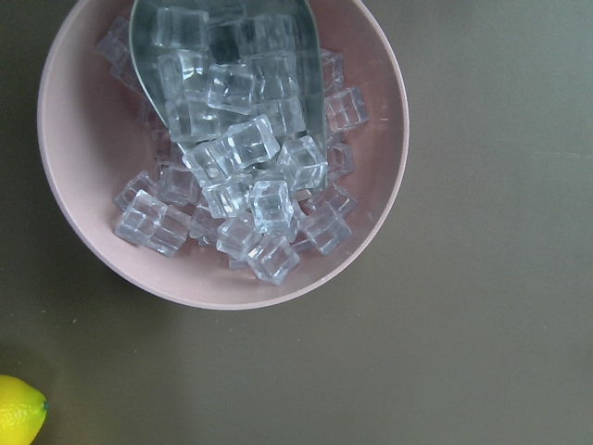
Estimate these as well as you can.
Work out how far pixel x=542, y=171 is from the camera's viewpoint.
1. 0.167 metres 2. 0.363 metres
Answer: 2.
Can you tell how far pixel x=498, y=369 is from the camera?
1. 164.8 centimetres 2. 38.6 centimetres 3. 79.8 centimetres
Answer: 2.
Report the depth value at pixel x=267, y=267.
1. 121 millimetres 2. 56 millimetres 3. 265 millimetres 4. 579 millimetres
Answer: 3.
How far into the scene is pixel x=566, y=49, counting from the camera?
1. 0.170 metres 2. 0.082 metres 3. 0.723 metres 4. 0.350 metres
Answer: 4.
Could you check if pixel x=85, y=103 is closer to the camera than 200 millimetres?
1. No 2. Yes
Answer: 1.
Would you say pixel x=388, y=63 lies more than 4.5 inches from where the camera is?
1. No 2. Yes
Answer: 2.
